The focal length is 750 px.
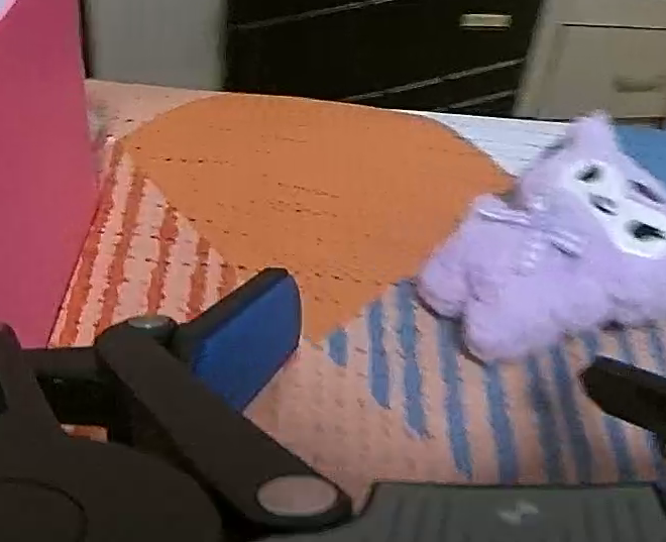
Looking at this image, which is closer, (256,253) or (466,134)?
(256,253)

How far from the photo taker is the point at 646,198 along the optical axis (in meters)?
0.25

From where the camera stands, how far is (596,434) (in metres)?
0.23

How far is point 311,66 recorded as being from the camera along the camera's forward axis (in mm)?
785

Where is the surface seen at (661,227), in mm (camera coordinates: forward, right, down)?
(238, 110, -12)

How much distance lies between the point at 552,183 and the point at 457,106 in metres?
0.60

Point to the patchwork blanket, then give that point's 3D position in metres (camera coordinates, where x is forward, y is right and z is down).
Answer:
[324,186], at (0.291, -0.003, -0.033)

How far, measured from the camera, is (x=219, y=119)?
310 mm

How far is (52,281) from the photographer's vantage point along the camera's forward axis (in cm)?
23.0

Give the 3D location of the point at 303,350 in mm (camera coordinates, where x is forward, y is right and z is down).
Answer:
(241, -10, 25)

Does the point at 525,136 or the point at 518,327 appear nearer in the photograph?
the point at 518,327

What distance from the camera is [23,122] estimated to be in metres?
0.19

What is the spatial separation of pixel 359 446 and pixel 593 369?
2.90 inches

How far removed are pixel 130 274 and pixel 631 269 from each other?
0.17m

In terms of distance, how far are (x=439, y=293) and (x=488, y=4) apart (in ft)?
1.92

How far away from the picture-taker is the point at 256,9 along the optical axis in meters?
0.74

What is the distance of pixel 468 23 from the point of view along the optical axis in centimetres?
75.6
